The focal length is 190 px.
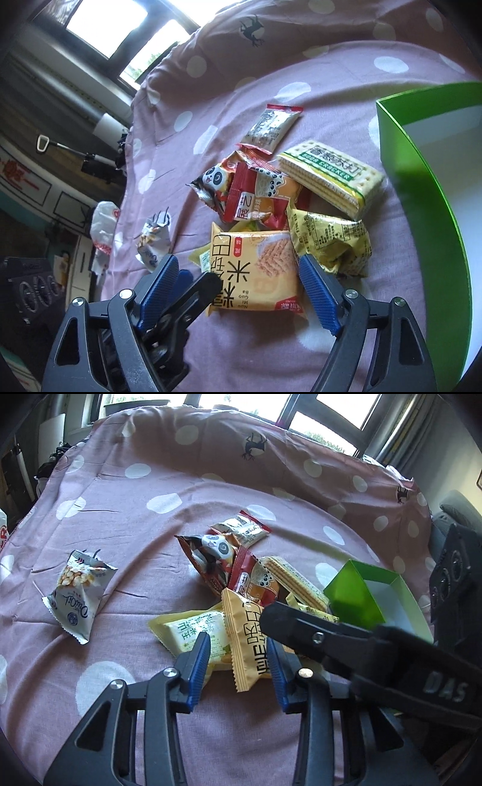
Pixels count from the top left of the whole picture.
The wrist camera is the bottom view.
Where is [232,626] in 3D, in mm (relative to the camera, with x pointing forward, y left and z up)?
(137, 6, -26)

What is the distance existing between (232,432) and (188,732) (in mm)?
621

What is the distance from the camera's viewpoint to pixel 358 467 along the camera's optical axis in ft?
1.524

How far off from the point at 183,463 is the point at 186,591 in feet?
1.329

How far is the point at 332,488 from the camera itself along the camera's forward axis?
1.570ft

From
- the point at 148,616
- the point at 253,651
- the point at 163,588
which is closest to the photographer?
the point at 253,651

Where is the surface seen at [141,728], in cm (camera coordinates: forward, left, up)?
(10.2, 8.2, -11.1)

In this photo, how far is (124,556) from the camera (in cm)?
19.8

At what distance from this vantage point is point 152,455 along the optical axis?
0.353 metres

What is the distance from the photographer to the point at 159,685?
65 millimetres

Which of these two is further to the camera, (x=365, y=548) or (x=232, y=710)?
(x=365, y=548)

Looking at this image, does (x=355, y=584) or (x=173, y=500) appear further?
(x=173, y=500)

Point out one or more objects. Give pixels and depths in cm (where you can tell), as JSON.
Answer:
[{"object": "white-blue snack bag", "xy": [78, 593]}, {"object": "pale yellow pack", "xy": [196, 632]}, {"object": "cloth", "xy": [151, 485], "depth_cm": 31.2}]

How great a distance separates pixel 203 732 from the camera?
4.58 inches

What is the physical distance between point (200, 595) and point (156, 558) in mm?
78

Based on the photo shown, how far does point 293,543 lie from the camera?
327 millimetres

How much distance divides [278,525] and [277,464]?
0.258 metres

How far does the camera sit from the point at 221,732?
4.74 inches
